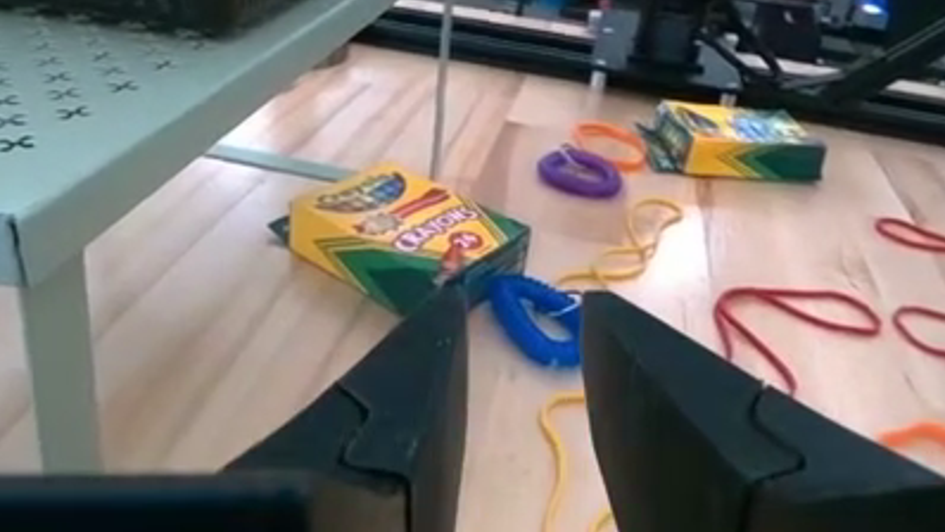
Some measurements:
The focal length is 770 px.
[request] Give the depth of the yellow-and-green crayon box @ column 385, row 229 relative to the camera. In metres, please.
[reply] 0.36 metres
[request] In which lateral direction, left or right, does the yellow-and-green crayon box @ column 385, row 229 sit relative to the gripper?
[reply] left
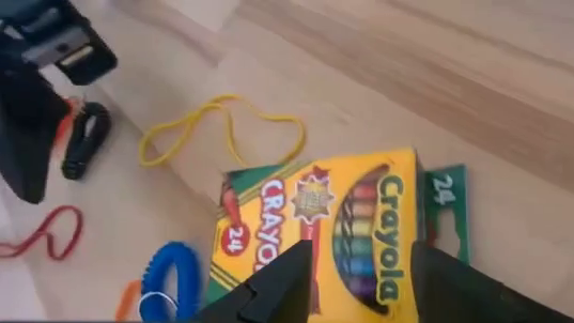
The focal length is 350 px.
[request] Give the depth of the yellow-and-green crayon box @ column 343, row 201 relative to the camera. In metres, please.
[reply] 0.14 metres
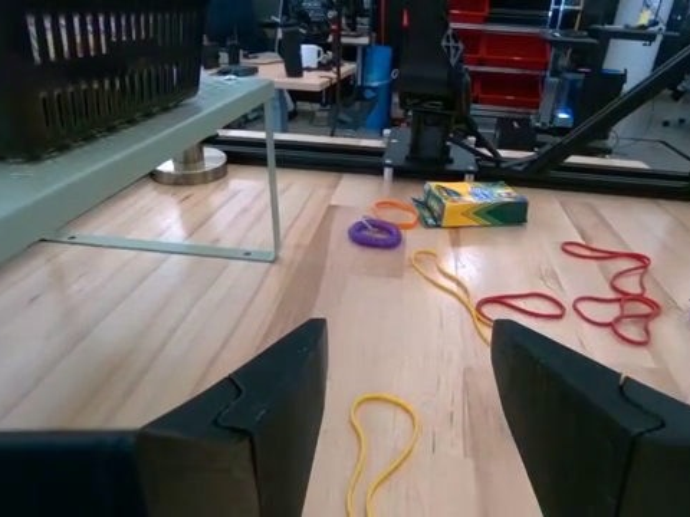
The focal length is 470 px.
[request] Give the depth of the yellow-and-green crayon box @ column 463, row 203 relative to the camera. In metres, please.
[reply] 0.49 metres
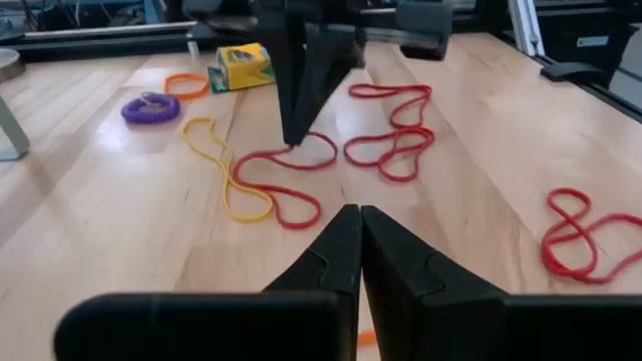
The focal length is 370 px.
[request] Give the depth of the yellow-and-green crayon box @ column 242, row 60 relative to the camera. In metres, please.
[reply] 0.38 metres
